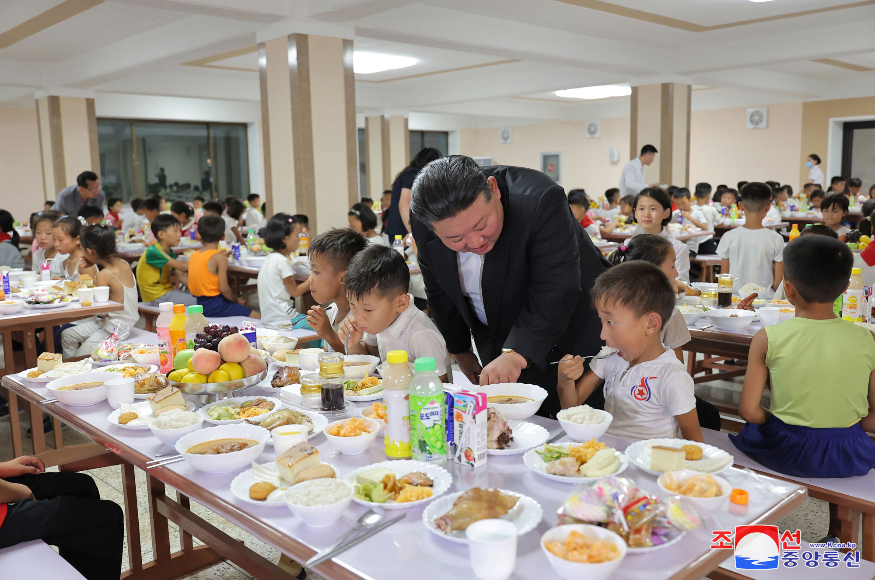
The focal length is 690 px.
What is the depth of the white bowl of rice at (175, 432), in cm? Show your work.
Endpoints: (159, 440), (199, 413)
Actual size ≈ 11.5 cm
Size in pixels = √((199 − 159)² + (440 − 413)²) = 48 px
Distance = focal length × actual size ÷ size in pixels = 690 × 11.5 ÷ 48 = 165.3 cm
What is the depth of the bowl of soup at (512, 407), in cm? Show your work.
Endpoints: (474, 390), (546, 391)
Actual size ≈ 18.4 cm
Size in pixels = √((546 − 474)² + (391 − 390)²) = 72 px
Distance = focal length × actual size ÷ size in pixels = 690 × 18.4 ÷ 72 = 176.3 cm
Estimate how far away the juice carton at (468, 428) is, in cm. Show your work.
Endpoints: (470, 391), (471, 466)
Actual size ≈ 15.1 cm
Size in pixels = √((471 − 470)² + (466 − 391)²) = 75 px
Distance = focal length × actual size ÷ size in pixels = 690 × 15.1 ÷ 75 = 138.9 cm
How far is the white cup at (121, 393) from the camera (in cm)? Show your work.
Endpoints: (117, 378), (117, 408)
Actual size ≈ 8.5 cm
Size in pixels = 408 − 378 = 30 px
Distance = focal length × actual size ÷ size in pixels = 690 × 8.5 ÷ 30 = 195.5 cm
